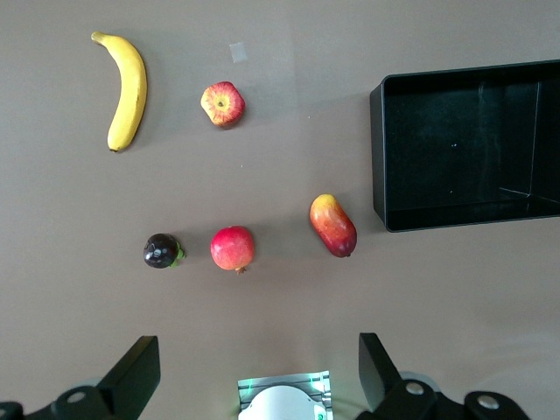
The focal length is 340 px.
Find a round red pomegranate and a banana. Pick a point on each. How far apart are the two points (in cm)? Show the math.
Round red pomegranate: pixel (232, 247), depth ≈ 57.7 cm
Banana: pixel (129, 61), depth ≈ 53.5 cm
Difference in the image plane ≈ 33.8 cm
Depth difference = 57.7 - 53.5 = 4.2 cm
Distance = √(difference in the image plane² + depth difference²) = √(33.8² + 4.2²) = 34.1 cm
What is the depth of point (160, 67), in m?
0.569
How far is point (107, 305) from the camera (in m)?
0.667
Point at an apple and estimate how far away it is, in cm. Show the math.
Position in the image: (222, 101)
Edge pixels: (208, 114), (239, 93)
Size in the image = √((239 - 208)² + (114 - 93)²) = 37 px
True size ≈ 5.9 cm
Distance from the camera = focal length · true size / size in the image = 340 · 5.9 / 37 = 54.2 cm
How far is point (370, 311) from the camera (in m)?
0.683
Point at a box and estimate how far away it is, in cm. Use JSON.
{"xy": [465, 140], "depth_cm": 60.8}
